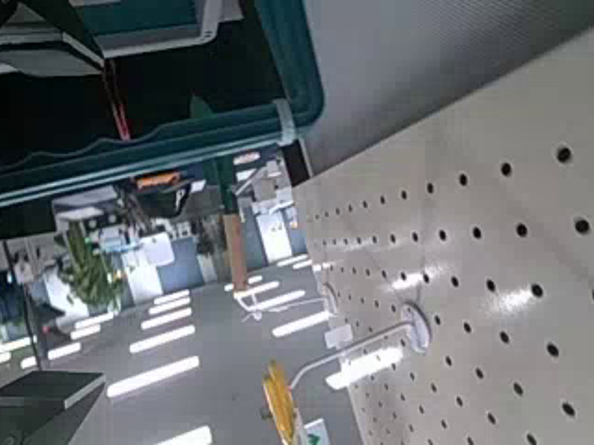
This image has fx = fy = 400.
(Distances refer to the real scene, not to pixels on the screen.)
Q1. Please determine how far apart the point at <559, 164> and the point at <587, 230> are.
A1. About 3cm, straight-line.

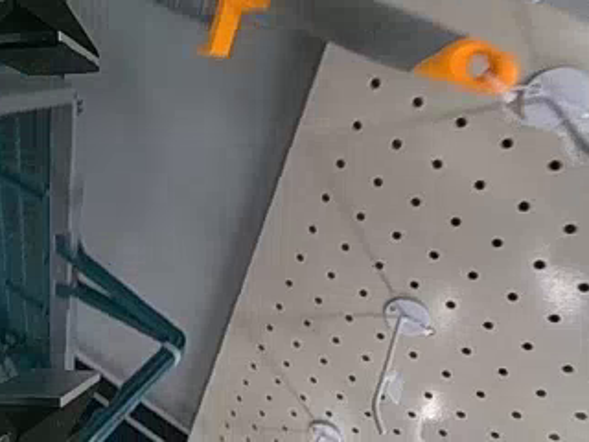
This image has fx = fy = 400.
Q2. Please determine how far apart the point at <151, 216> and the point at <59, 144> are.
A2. About 16cm, straight-line.

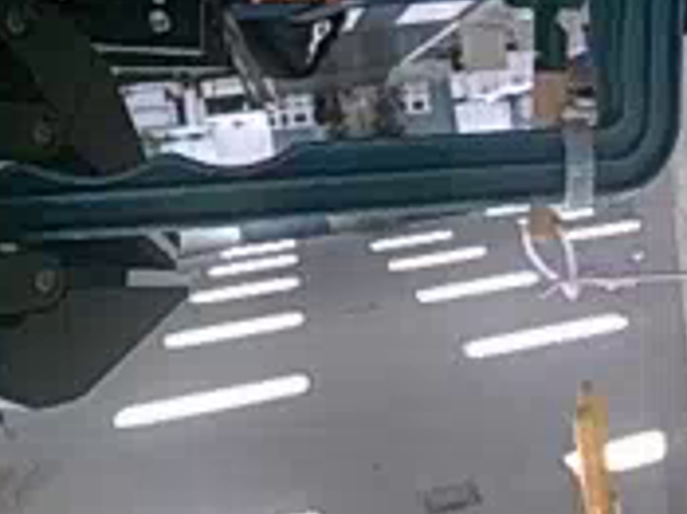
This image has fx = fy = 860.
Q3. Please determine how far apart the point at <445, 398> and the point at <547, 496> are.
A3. About 100cm, straight-line.

